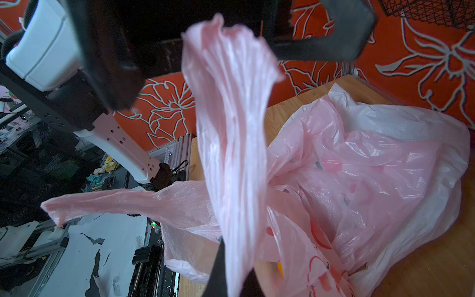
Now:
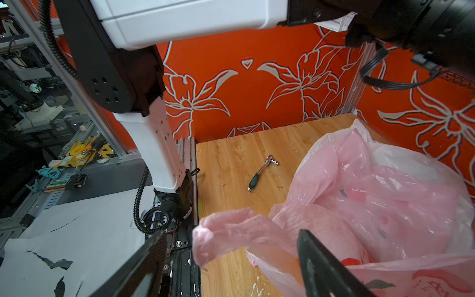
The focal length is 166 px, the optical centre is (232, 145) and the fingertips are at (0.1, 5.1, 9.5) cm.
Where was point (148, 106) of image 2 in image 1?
[92, 122]
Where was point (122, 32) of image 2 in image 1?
[36, 81]
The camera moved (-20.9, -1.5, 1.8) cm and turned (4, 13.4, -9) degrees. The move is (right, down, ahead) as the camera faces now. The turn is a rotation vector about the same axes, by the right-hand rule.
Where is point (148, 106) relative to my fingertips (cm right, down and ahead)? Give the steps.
Same point in image 1: (92, 122)
Lens distortion: small
Without the rotation = (92, 122) rotated by (-4, -13.4, 9) degrees = (17, 98)
Shift in x = 17 - 148 = -131 px
Pixels from centre = 17 - 232 = -215 px
Depth = (focal length * move right - pixels from centre * move ahead) / shift = (166 * (-20.9) - (-215) * 1.8) / (-131) = (-3469.4 - (-387)) / (-131) = -3082.4 / (-131) = 23.5 cm
Right of the camera ~ -11.8 cm
Down from the camera ~ -5.1 cm
From the fingertips = (right, down, depth) - fingertips = (-11.8, -5.1, 23.5) - (0.1, 5.1, 9.5) = (-11.9, -10.2, 14.0) cm
Would closing now pinch that exact spot? no
